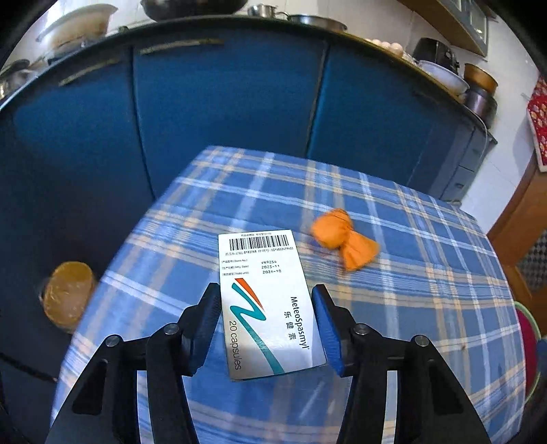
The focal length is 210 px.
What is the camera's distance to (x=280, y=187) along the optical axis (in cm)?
25.9

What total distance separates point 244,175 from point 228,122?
0.641 feet

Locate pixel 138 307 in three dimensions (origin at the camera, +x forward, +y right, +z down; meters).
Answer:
(0.137, -0.103, 0.058)

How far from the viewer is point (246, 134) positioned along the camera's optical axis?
0.418 metres

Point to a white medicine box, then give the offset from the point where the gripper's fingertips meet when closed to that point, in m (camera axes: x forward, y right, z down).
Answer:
(267, 303), offset (-0.024, -0.001, 0.002)

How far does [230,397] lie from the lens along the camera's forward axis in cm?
10.3

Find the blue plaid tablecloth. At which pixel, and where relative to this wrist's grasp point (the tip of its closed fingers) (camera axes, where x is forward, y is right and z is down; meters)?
(410, 273), offset (0.053, 0.149, 0.008)

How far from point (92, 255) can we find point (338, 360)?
29.25 inches

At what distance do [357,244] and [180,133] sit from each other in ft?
1.276

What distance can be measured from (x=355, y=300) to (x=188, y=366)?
143 mm

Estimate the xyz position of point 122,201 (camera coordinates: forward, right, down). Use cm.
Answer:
(42.7, -36.3, -7.8)

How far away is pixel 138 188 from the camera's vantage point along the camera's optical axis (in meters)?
0.424

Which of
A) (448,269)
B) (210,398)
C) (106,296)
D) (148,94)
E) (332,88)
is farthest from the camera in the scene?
(332,88)

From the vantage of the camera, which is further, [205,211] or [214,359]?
[205,211]

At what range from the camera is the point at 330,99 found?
1.285ft

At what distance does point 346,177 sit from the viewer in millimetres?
299

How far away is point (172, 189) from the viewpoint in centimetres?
24.1

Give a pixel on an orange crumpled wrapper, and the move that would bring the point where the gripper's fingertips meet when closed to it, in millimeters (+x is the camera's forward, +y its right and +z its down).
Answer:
(343, 239), offset (52, 68, -29)

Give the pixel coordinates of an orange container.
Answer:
(68, 293)

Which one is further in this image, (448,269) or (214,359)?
(448,269)

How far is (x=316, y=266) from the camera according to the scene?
182 mm
